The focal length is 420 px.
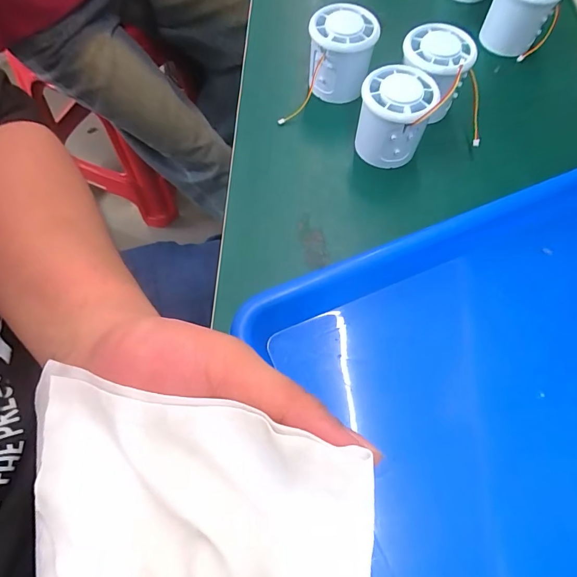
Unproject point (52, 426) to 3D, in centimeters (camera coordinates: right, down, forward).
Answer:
(-10.0, 5.8, 17.6)

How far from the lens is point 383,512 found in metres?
0.234

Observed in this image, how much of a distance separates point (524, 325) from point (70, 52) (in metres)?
0.792

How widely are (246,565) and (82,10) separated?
2.750 ft

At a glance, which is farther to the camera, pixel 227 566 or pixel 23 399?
pixel 23 399

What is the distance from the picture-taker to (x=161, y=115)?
0.772 meters

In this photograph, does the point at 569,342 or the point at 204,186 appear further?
the point at 204,186

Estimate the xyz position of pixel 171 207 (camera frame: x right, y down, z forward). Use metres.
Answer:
(-0.308, -0.214, 1.092)

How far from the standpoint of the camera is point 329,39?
33.9 centimetres

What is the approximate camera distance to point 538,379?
10.61 inches

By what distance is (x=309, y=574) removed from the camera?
0.489 feet

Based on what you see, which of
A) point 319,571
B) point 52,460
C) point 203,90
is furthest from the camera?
point 203,90

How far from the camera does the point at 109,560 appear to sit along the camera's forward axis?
0.159 meters

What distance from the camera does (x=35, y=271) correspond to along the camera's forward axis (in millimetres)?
218

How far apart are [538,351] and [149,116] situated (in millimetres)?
738

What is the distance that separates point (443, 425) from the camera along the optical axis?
260 millimetres

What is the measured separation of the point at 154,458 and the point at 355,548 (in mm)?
82

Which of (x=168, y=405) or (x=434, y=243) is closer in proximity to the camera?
(x=168, y=405)

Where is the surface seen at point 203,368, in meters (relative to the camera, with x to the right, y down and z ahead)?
(-0.032, 0.030, 0.156)

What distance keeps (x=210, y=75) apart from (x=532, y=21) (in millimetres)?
682

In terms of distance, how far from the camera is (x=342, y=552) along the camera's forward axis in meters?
0.148

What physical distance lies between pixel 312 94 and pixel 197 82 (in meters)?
0.639

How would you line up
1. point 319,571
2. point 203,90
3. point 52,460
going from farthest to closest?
point 203,90 > point 52,460 > point 319,571
